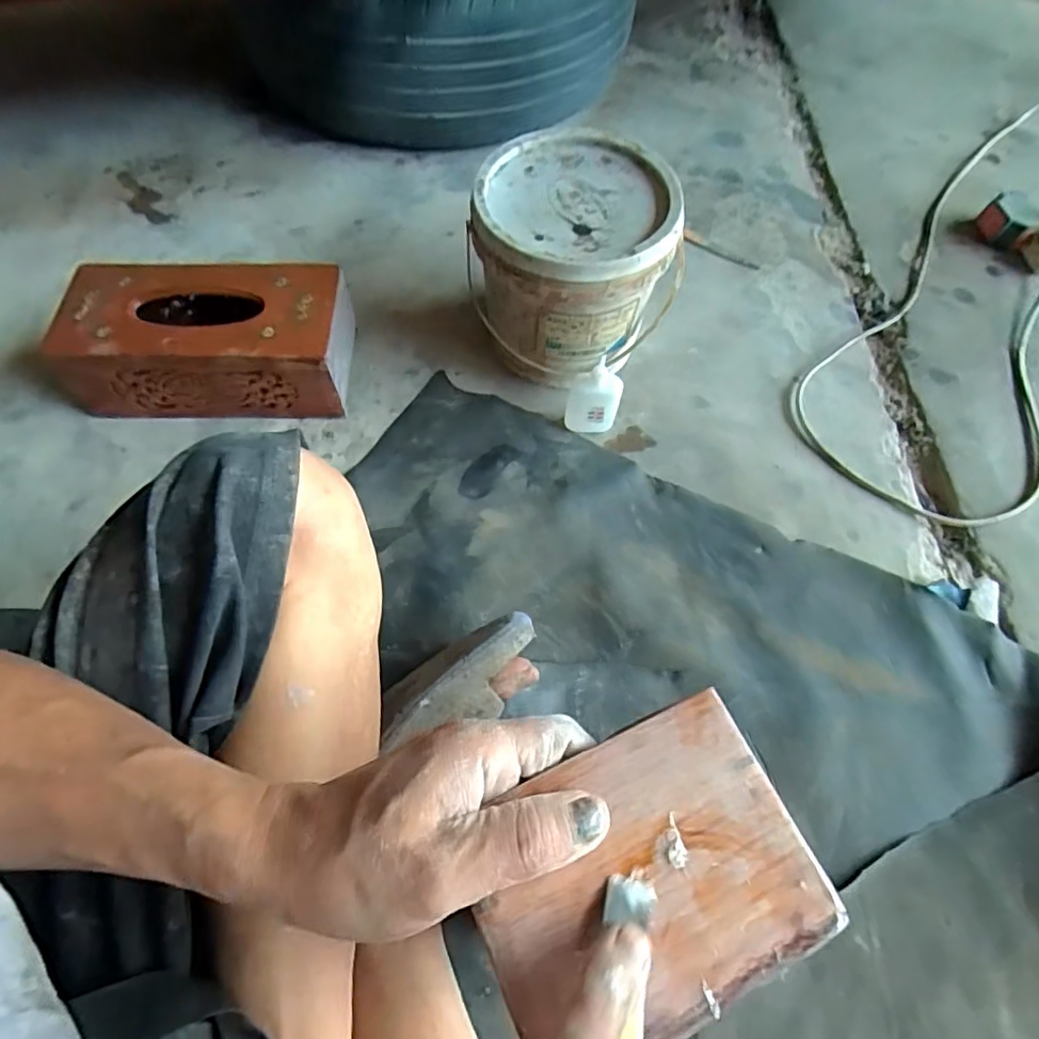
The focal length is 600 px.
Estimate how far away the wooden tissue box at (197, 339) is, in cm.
61.2
